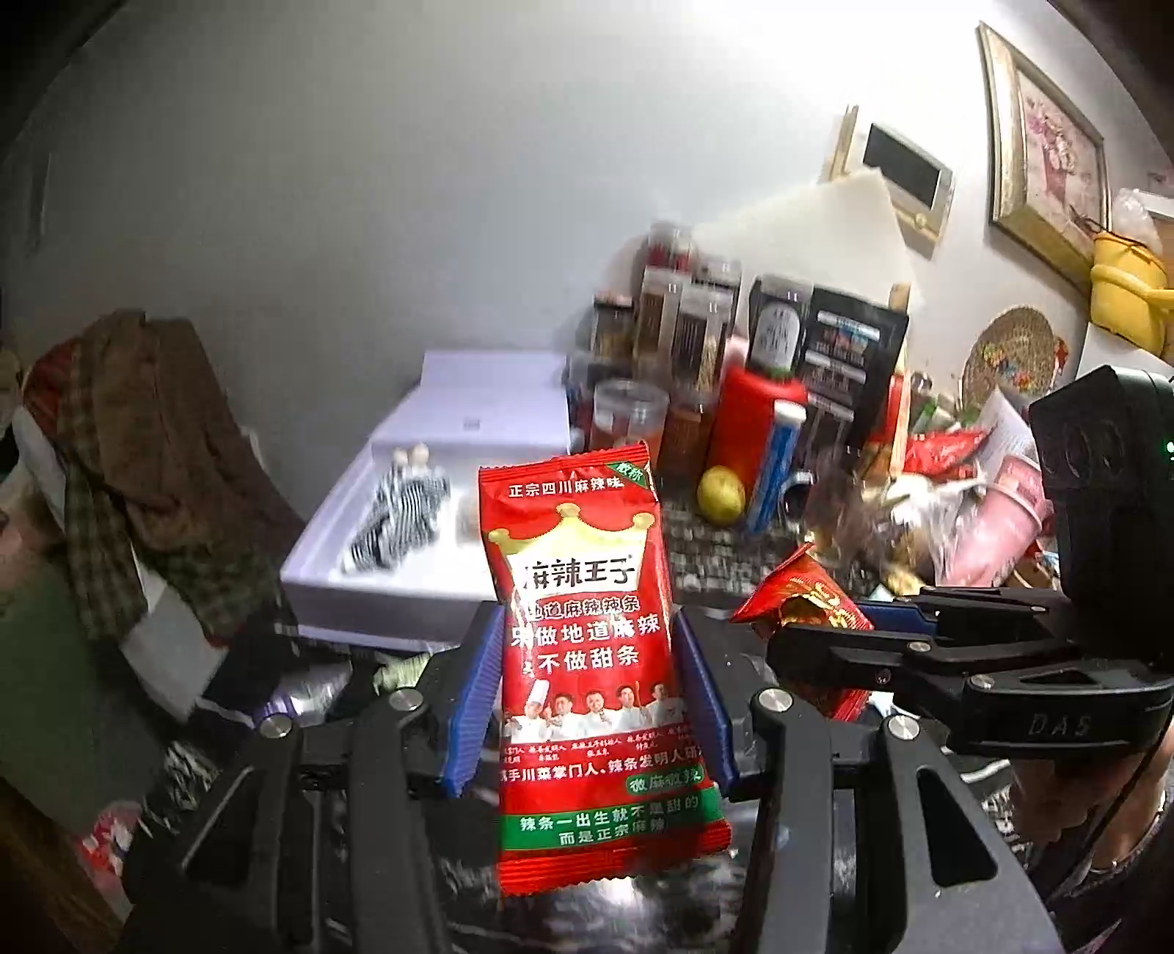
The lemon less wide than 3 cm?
no
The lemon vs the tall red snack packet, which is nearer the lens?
the tall red snack packet
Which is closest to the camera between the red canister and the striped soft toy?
the striped soft toy
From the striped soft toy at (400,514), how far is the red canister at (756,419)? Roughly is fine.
37 cm
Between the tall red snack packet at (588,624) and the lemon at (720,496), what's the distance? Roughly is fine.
37 cm
